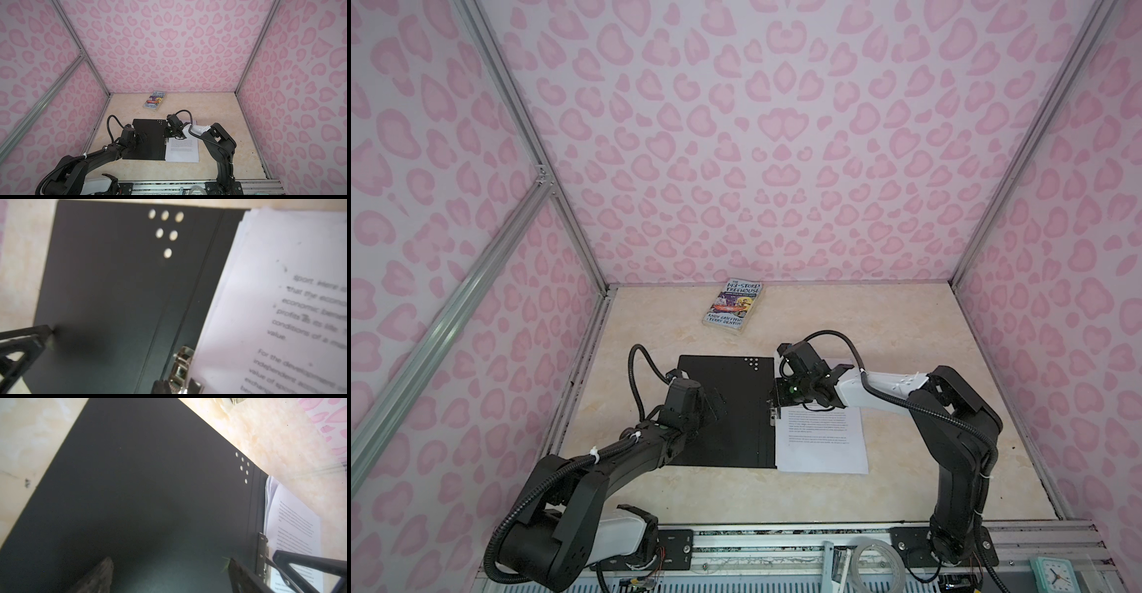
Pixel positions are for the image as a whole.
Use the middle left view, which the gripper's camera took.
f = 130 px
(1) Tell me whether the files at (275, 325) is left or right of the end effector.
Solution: right
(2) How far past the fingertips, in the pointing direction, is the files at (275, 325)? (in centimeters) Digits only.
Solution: 0.8
